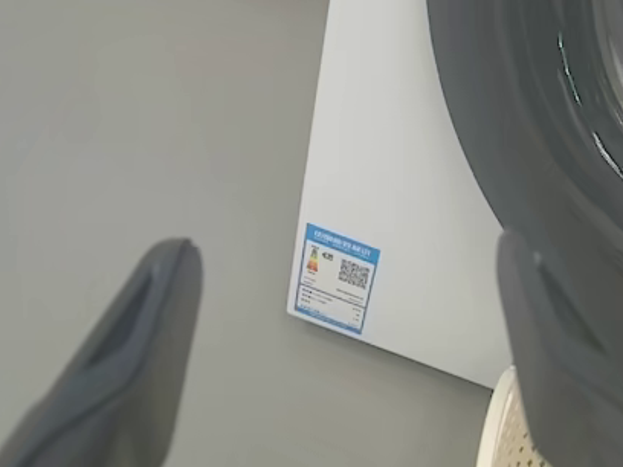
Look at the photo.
Compared with the surface at (312, 284), the surface at (67, 113) is farther from the lens by 10 inches.
Compared with the surface at (202, 170), the surface at (60, 3) is farther from the lens by 10 inches.
Compared with the surface at (41, 295), the surface at (136, 34) is farther from the lens by 14 inches.
The distance between the lens and the surface at (460, 365) is 26 inches.
